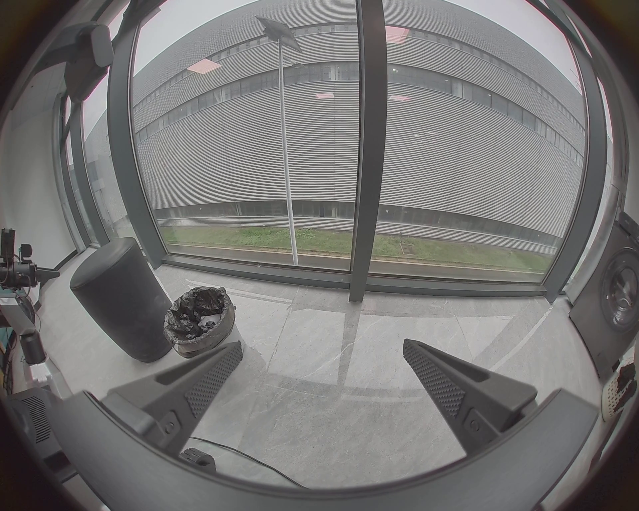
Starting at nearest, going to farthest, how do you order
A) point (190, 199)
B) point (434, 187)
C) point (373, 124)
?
point (373, 124) → point (434, 187) → point (190, 199)

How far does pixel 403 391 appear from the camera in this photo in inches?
17.60

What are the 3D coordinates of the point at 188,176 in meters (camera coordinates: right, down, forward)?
(-0.721, -0.442, 0.767)

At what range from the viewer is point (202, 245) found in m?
1.012

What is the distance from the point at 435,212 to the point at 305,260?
26.51 inches

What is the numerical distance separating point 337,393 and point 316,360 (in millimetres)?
141

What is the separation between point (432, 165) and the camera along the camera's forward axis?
55.2 cm

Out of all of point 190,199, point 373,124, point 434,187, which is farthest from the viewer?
point 190,199

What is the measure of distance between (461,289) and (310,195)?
905 millimetres

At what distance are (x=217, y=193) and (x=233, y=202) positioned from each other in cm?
10.8

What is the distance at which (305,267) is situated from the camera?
0.941m

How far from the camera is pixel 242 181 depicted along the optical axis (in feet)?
2.432

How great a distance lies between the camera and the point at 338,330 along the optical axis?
671 millimetres

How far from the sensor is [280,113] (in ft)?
1.830

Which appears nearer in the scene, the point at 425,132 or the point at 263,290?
the point at 425,132

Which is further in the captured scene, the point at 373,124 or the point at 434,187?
the point at 434,187

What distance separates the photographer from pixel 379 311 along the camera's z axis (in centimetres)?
74.2

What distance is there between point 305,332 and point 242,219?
634 millimetres

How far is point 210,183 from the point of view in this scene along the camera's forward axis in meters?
0.771

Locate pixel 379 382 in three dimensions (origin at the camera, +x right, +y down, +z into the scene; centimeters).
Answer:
(20.5, 42.1, 48.7)

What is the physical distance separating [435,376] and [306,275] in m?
0.852

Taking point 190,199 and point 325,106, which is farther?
point 190,199

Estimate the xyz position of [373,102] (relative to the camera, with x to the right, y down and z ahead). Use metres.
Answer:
(0.156, -0.432, 0.371)
